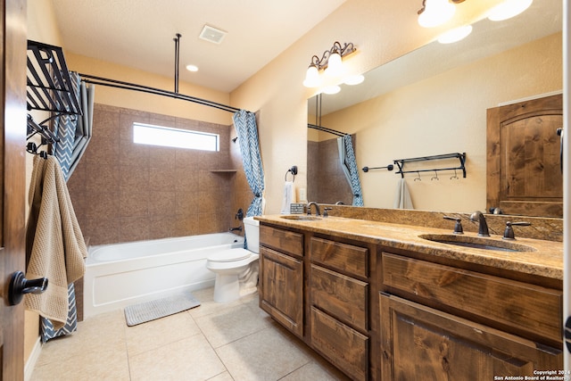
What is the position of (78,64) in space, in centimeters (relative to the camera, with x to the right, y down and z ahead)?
(-240, -146, 269)

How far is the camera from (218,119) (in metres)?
3.68

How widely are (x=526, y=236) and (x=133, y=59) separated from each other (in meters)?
3.88

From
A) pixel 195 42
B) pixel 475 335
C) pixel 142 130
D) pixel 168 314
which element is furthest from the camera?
pixel 142 130

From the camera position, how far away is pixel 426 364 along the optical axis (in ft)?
3.01

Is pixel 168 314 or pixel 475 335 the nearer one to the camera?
pixel 475 335

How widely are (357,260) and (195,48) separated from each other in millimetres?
2754

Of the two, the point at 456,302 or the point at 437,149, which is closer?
the point at 456,302

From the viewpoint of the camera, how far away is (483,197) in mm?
1289

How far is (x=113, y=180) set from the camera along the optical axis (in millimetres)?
2855

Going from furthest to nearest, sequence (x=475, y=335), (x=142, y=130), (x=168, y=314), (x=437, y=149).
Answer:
(x=142, y=130) → (x=168, y=314) → (x=437, y=149) → (x=475, y=335)

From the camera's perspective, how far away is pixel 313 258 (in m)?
1.46

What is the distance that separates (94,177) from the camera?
2.75 m

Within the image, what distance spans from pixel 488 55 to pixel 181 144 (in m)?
3.35

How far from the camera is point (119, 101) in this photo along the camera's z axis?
9.58ft

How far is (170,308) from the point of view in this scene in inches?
86.5

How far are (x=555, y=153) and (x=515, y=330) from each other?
2.82ft

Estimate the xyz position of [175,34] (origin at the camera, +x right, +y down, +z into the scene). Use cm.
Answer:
(-111, -158, 235)

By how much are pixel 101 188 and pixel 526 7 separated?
3887mm

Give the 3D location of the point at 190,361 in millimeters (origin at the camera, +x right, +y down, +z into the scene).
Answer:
(-623, 1124, 1522)

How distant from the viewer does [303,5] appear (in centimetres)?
201

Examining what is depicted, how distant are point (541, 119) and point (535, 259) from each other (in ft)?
2.57

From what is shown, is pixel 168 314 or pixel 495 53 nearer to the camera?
pixel 495 53
